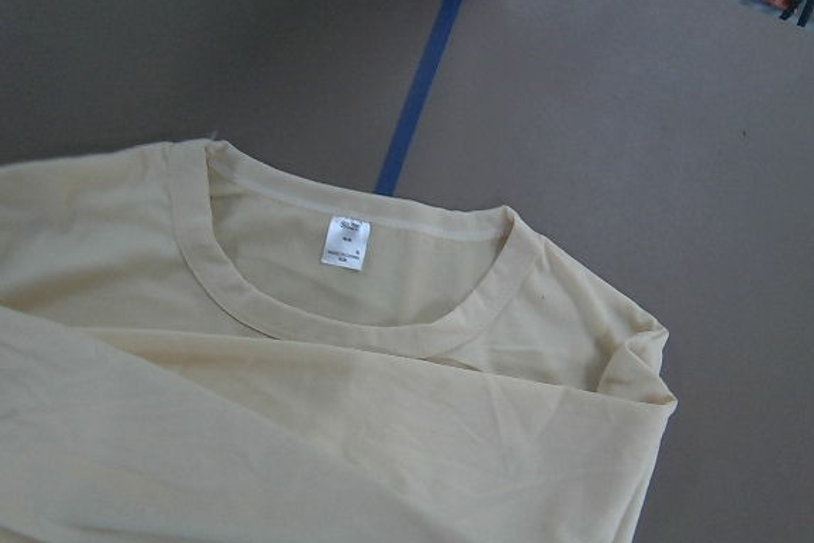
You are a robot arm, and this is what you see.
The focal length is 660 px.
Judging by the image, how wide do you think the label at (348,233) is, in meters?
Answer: It's about 0.020 meters across.
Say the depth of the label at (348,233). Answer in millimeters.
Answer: Approximately 341 millimeters.
